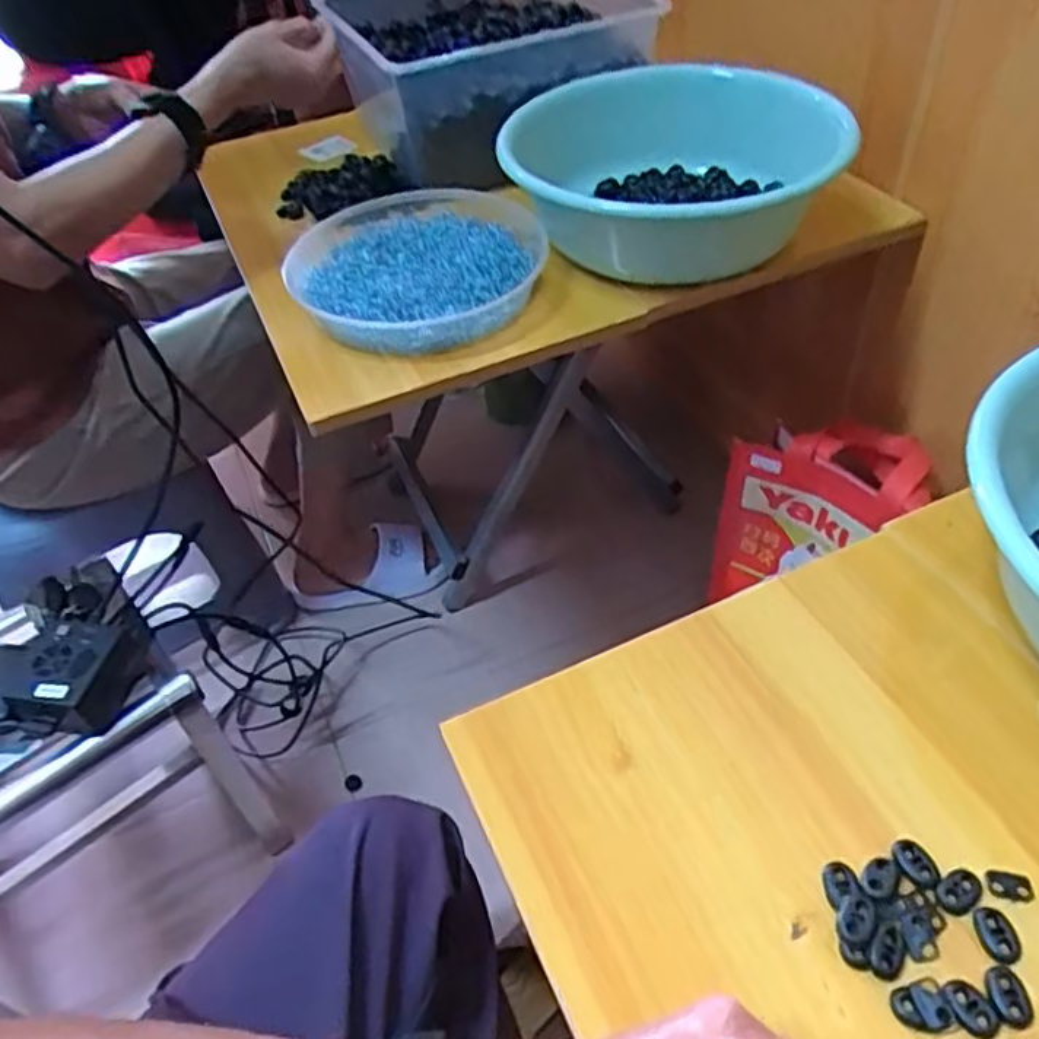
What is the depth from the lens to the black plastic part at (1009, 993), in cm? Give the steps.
Edge pixels: (992, 967), (1025, 1028)
Actual span parallel to the image plane ~ 2.8 cm
Span in the image = sqrt((1025 - 992)**2 + (1028 - 967)**2) = 69 px
Focal length ~ 840 px
Depth = focal length * actual span / span in the image = 840 * 2.8 / 69 = 34.1 cm
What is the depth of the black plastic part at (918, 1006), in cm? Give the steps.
Edge pixels: (916, 980), (938, 1034)
Actual span parallel to the image plane ~ 2.3 cm
Span in the image = sqrt((938 - 916)**2 + (1034 - 980)**2) = 58 px
Depth = focal length * actual span / span in the image = 840 * 2.3 / 58 = 33.3 cm
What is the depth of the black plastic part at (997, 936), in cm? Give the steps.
Edge pixels: (982, 906), (1012, 964)
Actual span parallel to the image plane ~ 2.8 cm
Span in the image = sqrt((1012 - 982)**2 + (964 - 906)**2) = 65 px
Depth = focal length * actual span / span in the image = 840 * 2.8 / 65 = 36.2 cm
